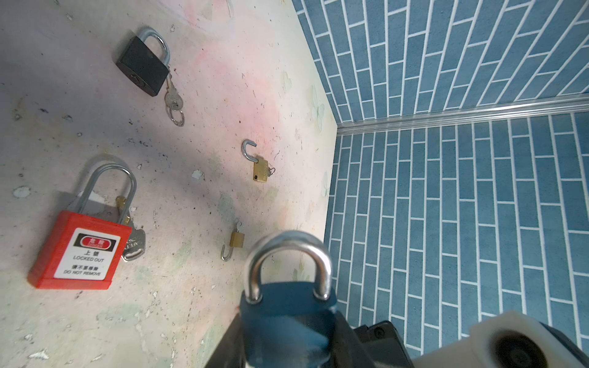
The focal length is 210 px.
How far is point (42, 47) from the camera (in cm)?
13.4
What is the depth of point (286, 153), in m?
0.43
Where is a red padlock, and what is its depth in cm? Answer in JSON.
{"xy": [78, 258], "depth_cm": 13.8}
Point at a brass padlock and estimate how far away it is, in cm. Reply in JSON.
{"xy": [262, 171], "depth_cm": 34.2}
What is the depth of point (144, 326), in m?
0.20
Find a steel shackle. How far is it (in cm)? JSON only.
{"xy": [293, 239], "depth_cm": 6.8}
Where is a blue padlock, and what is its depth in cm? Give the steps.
Position in the image: (289, 322)
Edges: (241, 299), (336, 299)
Apparent size = 336 - 241 = 95 px
Actual size ~ 3.6 cm
Depth = focal length * actual size / apparent size = 210 * 3.6 / 95 = 8.0 cm
